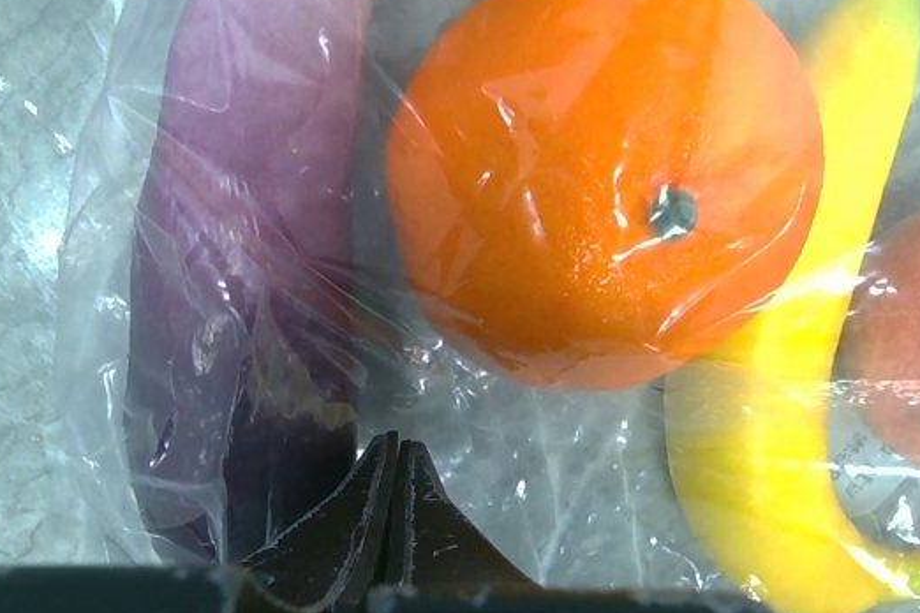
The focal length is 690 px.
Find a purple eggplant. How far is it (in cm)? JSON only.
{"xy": [242, 377], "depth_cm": 15.4}
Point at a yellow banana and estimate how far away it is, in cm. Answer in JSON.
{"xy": [746, 404], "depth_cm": 16.2}
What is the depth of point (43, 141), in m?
0.143
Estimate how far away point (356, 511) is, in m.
0.101
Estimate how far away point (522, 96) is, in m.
0.113
